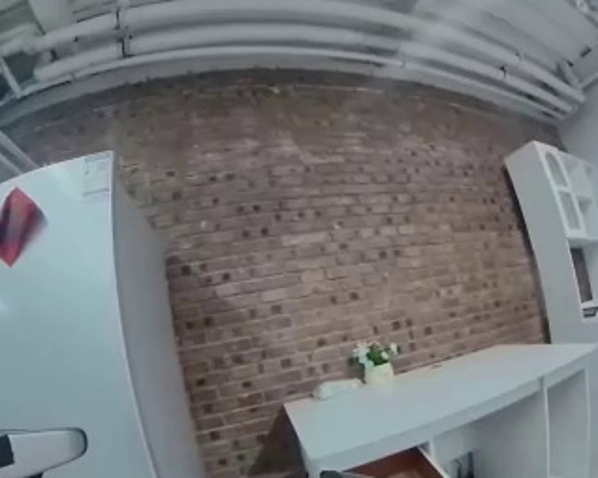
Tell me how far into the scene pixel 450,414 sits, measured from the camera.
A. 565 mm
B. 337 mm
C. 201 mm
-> A. 565 mm
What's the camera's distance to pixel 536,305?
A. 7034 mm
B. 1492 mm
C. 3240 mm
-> B. 1492 mm
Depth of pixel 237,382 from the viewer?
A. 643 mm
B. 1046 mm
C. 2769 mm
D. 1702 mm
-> B. 1046 mm
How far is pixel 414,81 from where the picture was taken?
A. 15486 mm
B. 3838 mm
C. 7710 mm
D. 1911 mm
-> D. 1911 mm
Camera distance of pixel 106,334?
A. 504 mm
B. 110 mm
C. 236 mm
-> A. 504 mm
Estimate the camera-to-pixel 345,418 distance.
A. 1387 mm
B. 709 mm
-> B. 709 mm
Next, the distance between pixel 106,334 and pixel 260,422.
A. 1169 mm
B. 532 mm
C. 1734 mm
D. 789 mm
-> D. 789 mm
